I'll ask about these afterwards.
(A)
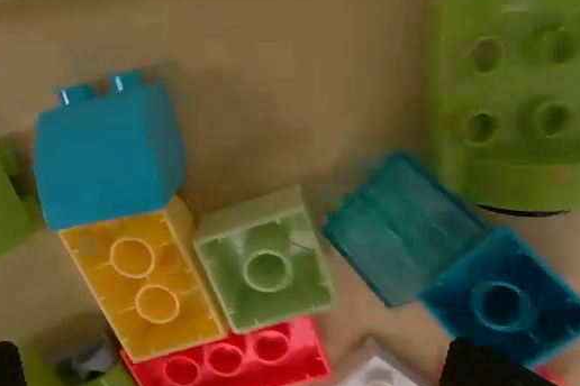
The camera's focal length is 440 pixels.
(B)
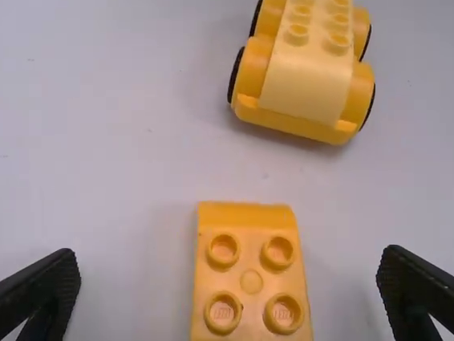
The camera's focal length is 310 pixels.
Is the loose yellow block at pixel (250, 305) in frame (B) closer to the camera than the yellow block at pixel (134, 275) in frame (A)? yes
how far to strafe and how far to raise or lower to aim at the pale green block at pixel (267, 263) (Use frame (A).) right 1.0 cm, up 0.0 cm
